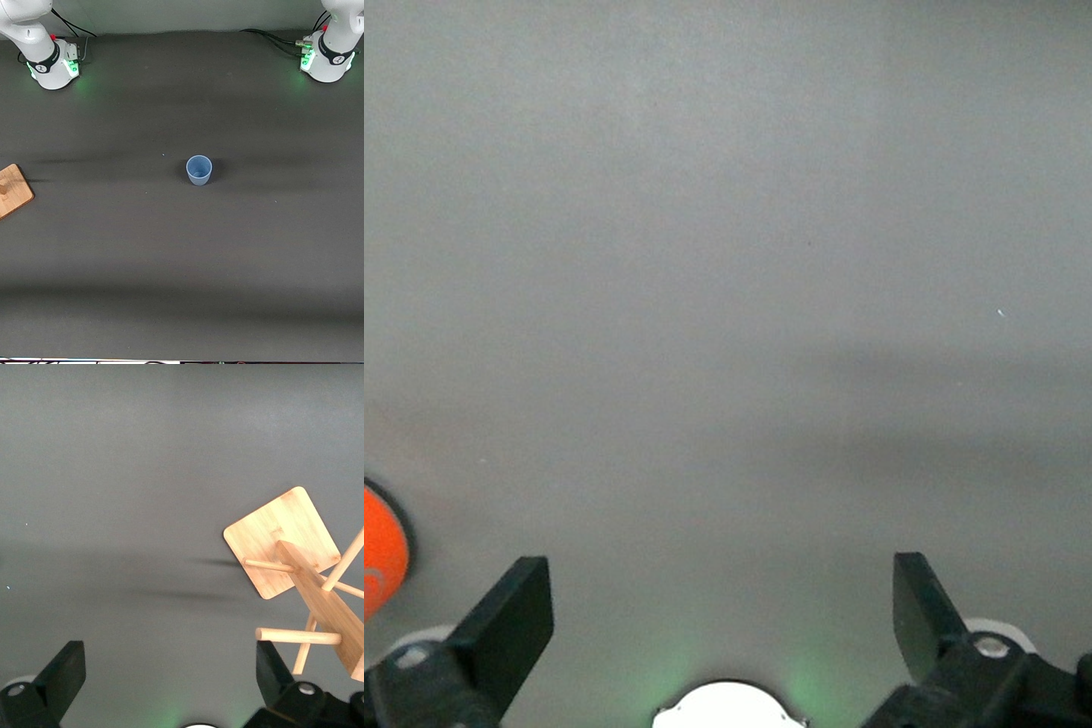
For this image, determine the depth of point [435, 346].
Approximately 61.0 centimetres.
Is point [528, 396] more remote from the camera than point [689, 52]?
Yep.
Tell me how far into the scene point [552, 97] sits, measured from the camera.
Approximately 53.1 centimetres.
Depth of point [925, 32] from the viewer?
Approximately 48.2 centimetres.
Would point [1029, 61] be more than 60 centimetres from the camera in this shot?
Nope.
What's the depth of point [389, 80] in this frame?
Approximately 54.2 centimetres.
